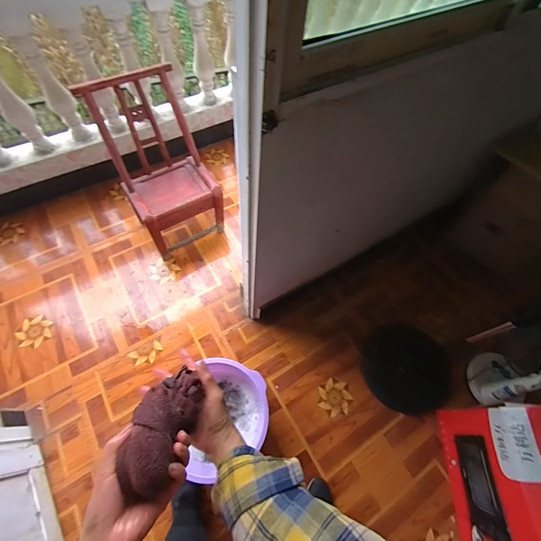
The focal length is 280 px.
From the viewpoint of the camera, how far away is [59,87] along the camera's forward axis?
132.2 cm

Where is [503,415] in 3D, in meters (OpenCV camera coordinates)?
(0.723, 0.449, 0.881)

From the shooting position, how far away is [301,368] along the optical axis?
1299 mm

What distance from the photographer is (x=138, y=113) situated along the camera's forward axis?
1225mm

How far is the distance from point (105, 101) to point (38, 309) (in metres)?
1.082

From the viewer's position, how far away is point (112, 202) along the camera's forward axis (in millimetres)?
1727

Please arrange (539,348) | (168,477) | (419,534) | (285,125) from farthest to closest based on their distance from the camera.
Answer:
(539,348) > (419,534) > (285,125) > (168,477)

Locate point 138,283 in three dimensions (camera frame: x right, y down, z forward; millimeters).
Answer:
(-674, 65, 1449)

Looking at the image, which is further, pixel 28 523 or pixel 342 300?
pixel 342 300

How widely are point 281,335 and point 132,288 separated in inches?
30.77

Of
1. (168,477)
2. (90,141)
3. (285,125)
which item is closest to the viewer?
(168,477)

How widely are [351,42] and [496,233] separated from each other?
1463 mm

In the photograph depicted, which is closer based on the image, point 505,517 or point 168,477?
point 168,477

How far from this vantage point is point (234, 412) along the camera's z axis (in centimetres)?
110.5

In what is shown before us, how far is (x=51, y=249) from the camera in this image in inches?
60.78

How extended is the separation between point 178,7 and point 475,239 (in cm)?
190.2

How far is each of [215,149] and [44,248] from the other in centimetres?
120.8

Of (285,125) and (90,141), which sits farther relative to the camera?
(90,141)

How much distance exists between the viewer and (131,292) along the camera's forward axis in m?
1.420

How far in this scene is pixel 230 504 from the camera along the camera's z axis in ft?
1.159

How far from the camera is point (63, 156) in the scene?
5.035 ft

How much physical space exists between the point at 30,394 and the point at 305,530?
139.3 cm

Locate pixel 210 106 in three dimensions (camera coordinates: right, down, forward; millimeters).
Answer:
(-384, -1050, 1818)
